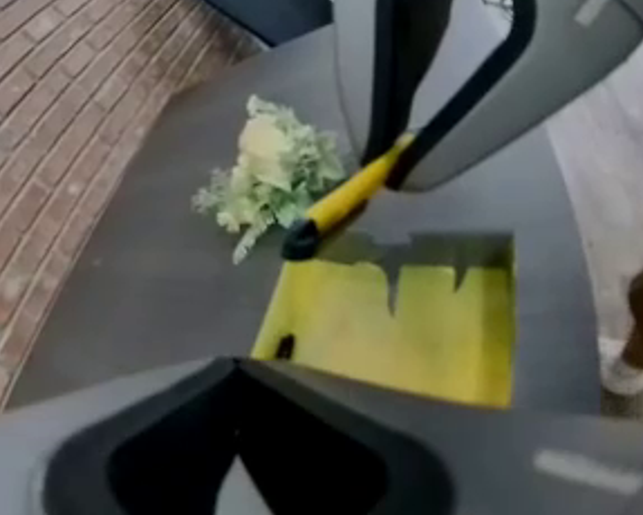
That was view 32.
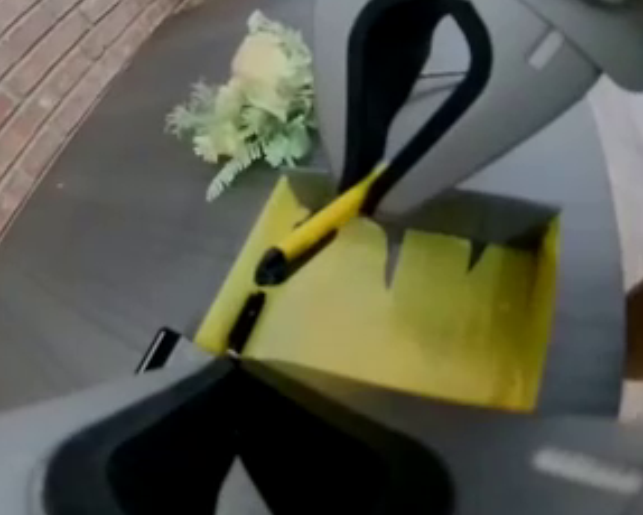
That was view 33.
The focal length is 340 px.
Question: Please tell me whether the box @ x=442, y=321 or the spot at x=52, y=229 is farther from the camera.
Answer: the spot at x=52, y=229

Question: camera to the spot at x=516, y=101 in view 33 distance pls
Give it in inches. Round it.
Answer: 4 inches

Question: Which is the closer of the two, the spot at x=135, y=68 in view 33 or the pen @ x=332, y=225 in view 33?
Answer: the pen @ x=332, y=225 in view 33

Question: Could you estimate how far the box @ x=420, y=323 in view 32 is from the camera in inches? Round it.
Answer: 12 inches

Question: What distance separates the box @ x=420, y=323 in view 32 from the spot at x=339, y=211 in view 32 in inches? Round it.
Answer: 9 inches

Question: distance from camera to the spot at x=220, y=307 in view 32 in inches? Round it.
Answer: 16 inches

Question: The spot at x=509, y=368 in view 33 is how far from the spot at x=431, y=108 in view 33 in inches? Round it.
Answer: 9 inches

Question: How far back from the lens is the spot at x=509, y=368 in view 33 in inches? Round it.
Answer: 8 inches

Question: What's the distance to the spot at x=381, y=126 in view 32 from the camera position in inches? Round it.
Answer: 5 inches

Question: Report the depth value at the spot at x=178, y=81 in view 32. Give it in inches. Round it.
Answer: 34 inches

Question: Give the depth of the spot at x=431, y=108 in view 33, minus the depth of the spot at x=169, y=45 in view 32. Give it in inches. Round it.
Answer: -20 inches

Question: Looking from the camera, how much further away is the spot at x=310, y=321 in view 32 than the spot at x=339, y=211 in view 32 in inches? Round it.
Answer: 9 inches

